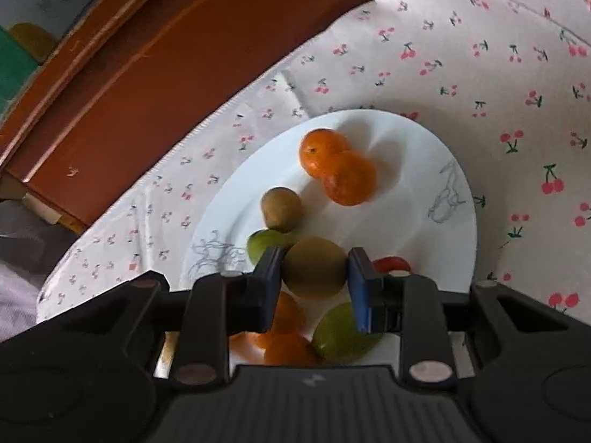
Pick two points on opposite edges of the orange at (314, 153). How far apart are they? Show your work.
Real span ≈ 3.1 cm
Edge pixels: (302, 167), (336, 131)
Span in pixels = √((336 − 302)² + (167 − 131)²) = 50 px
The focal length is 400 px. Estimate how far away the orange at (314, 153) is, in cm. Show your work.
Distance = focal length × real span / span in pixels = 400 × 3.1 / 50 = 24.8 cm
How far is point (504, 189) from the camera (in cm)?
19.8
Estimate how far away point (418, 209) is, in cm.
21.3
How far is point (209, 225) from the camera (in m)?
0.29
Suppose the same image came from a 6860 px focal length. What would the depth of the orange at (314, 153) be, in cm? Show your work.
Distance = focal length × real span / span in pixels = 6860 × 3.1 / 50 = 425.3 cm
